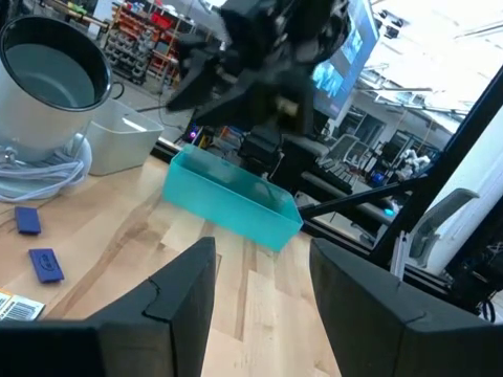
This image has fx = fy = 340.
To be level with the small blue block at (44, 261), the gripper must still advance 16.1 cm.
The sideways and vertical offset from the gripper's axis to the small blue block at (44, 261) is 17.6 cm left and 10.4 cm down.
